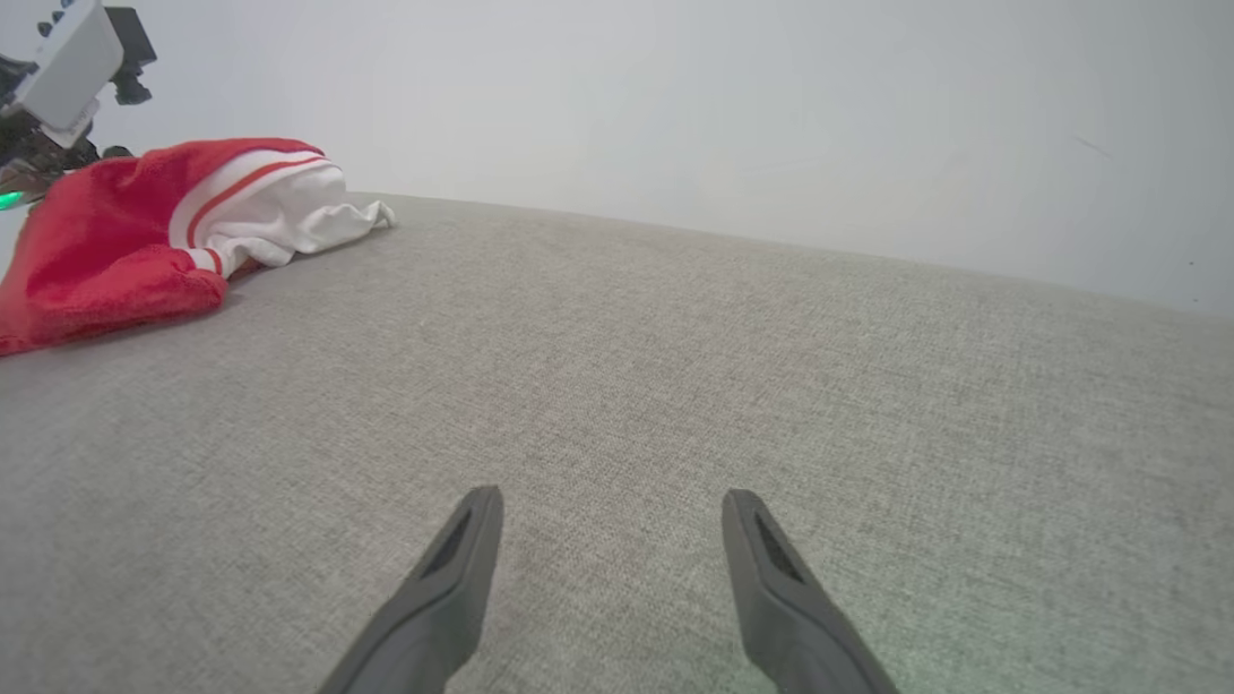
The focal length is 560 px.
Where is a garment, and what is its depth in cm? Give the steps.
Position in the image: (140, 233)
Opposite edges: (110, 160), (144, 322)
Apparent size = sqrt((144 - 110)^2 + (322 - 160)^2) = 166 px
Actual size ≈ 7.5 cm
Depth = focal length * actual size / apparent size = 560 * 7.5 / 166 = 25.3 cm
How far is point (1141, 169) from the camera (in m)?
0.350
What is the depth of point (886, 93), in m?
0.403
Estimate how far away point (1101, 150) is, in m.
0.356
